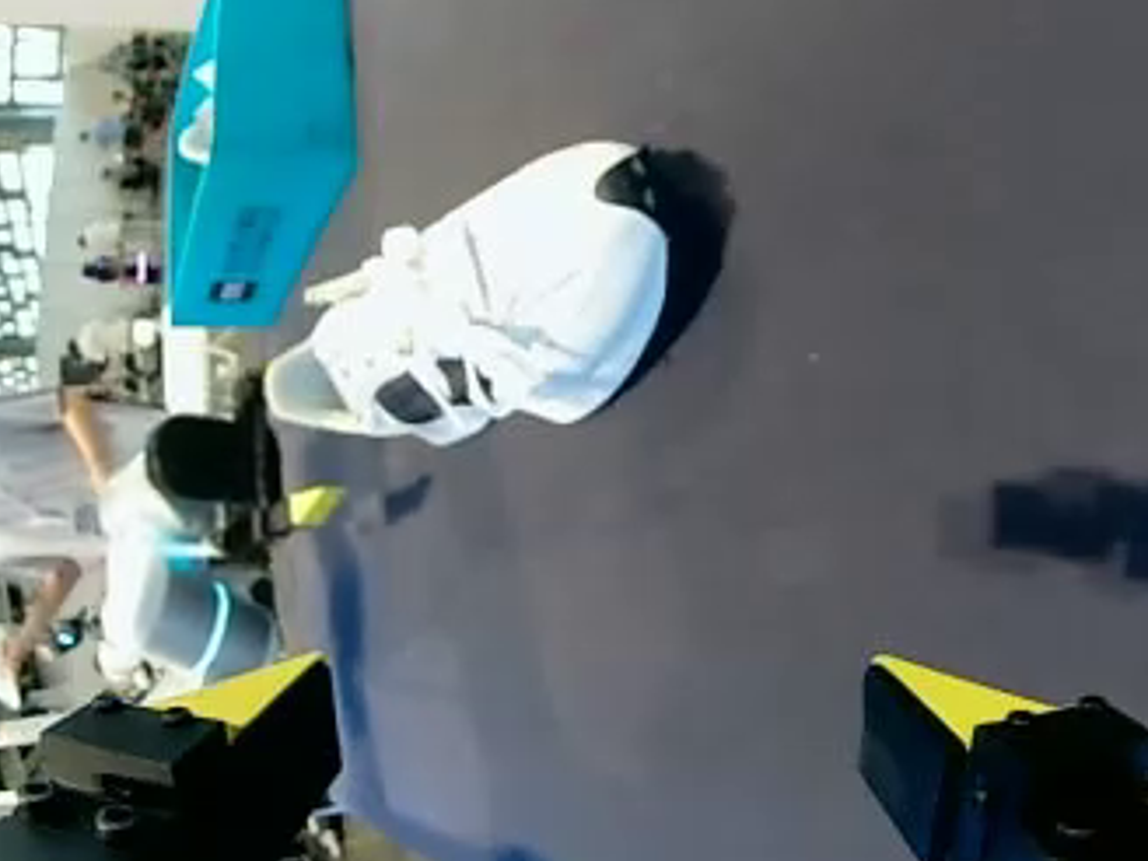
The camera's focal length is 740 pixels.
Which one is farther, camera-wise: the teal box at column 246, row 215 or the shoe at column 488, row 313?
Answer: the teal box
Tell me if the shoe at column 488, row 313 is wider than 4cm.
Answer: yes
